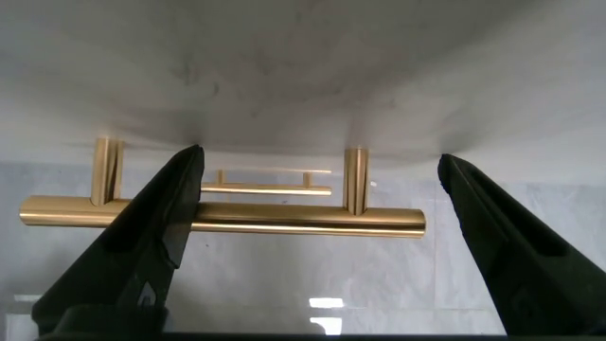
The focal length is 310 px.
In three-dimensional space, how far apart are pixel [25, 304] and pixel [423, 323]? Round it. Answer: 64 centimetres
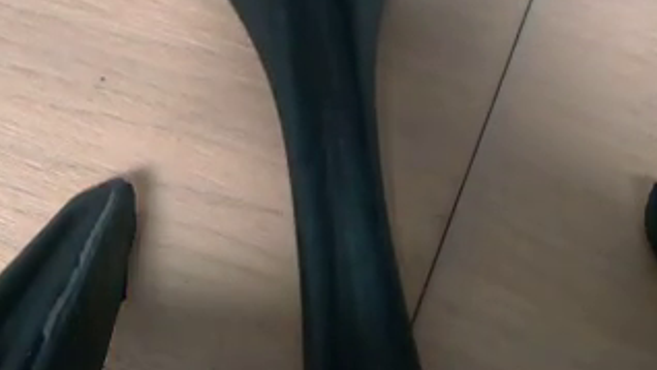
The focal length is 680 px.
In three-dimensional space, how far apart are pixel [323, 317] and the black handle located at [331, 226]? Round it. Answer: 2 centimetres
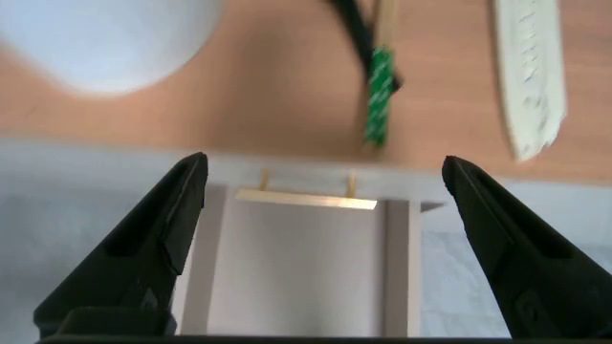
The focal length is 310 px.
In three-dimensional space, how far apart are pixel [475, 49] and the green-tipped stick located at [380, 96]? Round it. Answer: 10 centimetres
